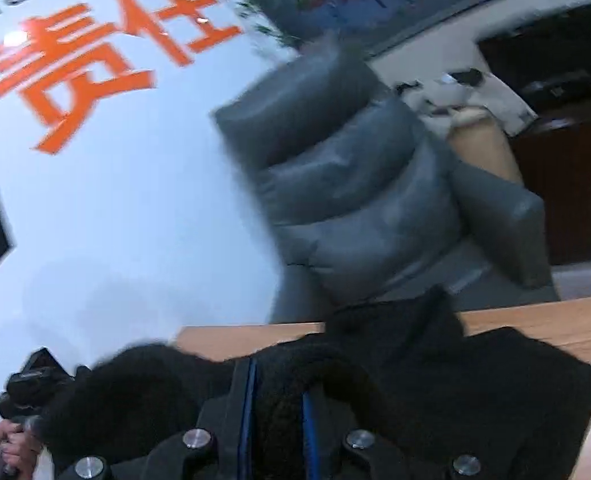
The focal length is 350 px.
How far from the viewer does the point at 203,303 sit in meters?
1.039

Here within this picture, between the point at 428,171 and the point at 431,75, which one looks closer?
the point at 428,171

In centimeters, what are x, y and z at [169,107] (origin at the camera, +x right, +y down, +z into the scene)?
(-42.1, -46.4, 111.3)

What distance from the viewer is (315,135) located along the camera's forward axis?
0.969 meters

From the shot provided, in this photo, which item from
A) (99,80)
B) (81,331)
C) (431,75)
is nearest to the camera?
(81,331)

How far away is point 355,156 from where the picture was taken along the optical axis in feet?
3.145

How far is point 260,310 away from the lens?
1166 mm

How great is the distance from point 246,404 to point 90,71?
48.81 inches

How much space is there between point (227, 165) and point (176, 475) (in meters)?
1.209

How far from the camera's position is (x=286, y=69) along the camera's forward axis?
3.069 feet

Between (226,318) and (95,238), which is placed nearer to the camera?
(95,238)

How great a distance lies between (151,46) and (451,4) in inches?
45.85

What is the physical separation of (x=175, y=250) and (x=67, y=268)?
12.86 inches

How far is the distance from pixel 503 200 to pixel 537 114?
501 millimetres

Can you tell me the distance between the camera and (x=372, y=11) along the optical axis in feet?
4.301

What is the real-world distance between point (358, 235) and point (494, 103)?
0.590m

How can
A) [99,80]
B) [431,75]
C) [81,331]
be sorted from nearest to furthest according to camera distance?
[81,331]
[99,80]
[431,75]

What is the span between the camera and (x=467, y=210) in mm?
861

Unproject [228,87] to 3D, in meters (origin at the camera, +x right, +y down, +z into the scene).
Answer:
(-0.255, -0.613, 1.311)

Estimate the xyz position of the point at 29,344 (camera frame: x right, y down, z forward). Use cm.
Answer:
(-66.4, 24.3, 68.0)

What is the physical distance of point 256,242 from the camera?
1.216m

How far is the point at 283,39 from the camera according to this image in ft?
5.144
